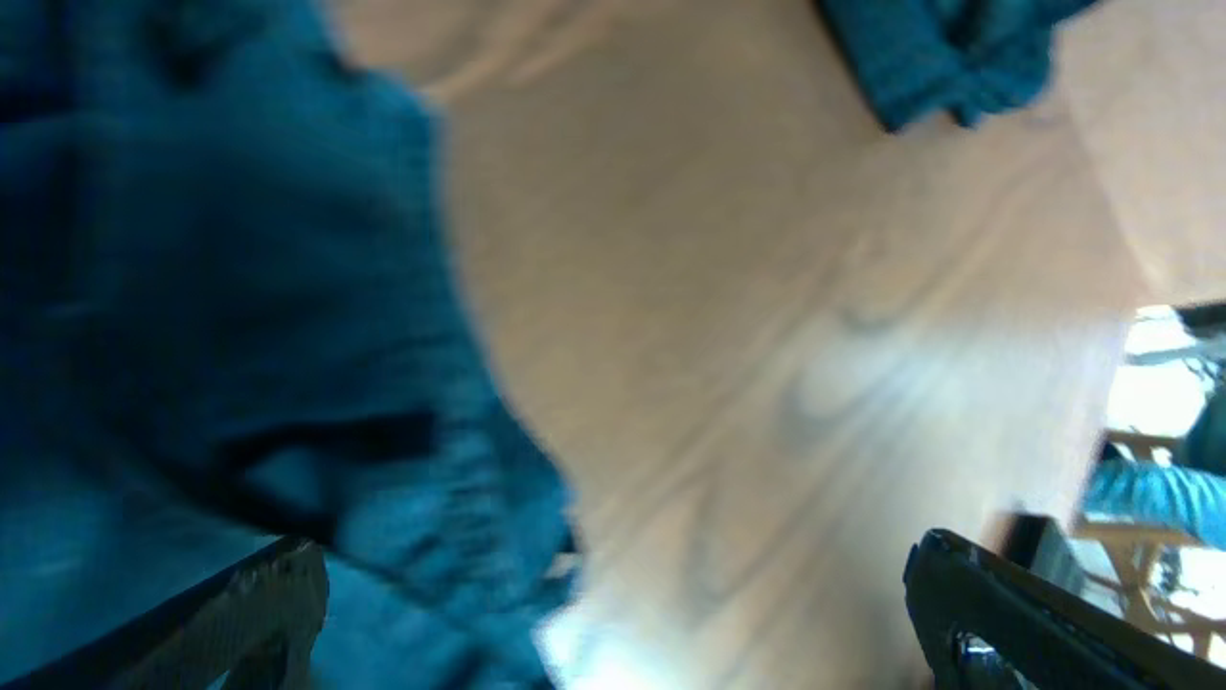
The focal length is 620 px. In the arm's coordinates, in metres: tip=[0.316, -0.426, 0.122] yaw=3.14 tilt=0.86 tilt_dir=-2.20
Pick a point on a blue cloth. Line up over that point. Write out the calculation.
Blue cloth: pixel (213, 326)
Going straight down, the gripper lands at: (442, 527)
Offset right in the picture ≈ -0.054 m
Offset up in the picture ≈ 0.048 m
Picture right, in the arm's axes = (cos(yaw), sin(yaw)) = (cos(3.14), sin(3.14)) = (-1.000, 0.002)
Picture up, in the arm's axes = (-sin(yaw), cos(yaw)) = (-0.002, -1.000)
Move = offset right · picture right + offset up · picture up = -0.054 · (-1.000, 0.002) + 0.048 · (-0.002, -1.000) = (0.054, -0.048) m
Goal = tip + move = (0.316, -0.426) + (0.054, -0.048) = (0.370, -0.474) m
Length of the move = √(0.054² + (-0.048)²) = 0.072 m
Lined up before moving (within 0.02 m)? 0.072 ≥ 0.02, so no
